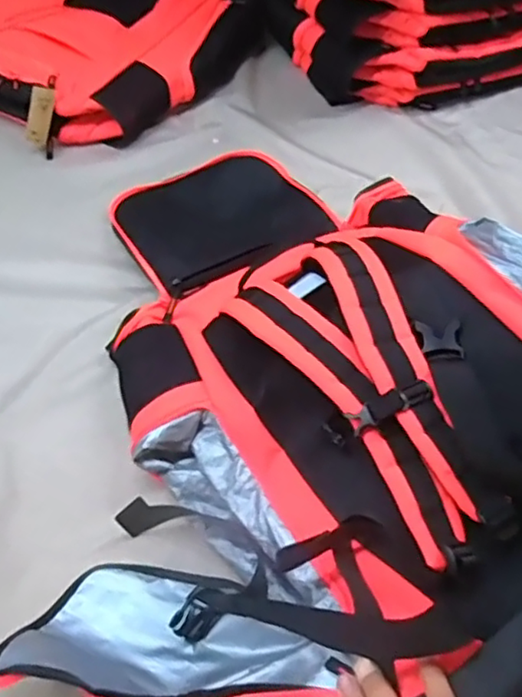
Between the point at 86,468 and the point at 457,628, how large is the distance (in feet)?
1.357

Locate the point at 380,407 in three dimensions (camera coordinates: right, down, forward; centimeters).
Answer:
(11.3, 5.5, 57.0)

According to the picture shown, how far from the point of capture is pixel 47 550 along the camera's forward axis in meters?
0.651

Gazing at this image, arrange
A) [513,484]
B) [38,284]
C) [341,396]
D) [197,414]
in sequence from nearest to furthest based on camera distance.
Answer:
[513,484], [341,396], [197,414], [38,284]

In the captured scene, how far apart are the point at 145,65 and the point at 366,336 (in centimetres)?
68.6

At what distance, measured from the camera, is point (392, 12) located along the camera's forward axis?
90.9 cm

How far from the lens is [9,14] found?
1.107m

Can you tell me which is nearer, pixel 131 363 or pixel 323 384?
pixel 323 384

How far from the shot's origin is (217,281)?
79.2cm

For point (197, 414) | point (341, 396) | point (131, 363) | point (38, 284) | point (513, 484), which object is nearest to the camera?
point (513, 484)

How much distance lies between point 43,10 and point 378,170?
70.2cm

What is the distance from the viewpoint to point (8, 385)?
76.8 centimetres

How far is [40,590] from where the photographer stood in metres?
0.627

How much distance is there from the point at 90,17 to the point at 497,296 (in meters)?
0.926

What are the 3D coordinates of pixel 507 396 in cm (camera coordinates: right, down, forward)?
(23.9, 4.5, 58.0)

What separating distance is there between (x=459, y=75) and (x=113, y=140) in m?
0.594

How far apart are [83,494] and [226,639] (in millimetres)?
217

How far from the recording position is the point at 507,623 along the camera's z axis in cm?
50.7

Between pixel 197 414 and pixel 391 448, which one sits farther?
pixel 197 414

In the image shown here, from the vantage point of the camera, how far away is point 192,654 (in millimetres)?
590

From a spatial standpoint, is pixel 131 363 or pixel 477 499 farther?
pixel 131 363

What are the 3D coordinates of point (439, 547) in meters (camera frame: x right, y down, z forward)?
(0.153, 0.168, 0.520)

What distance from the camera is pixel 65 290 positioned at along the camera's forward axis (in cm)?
85.0
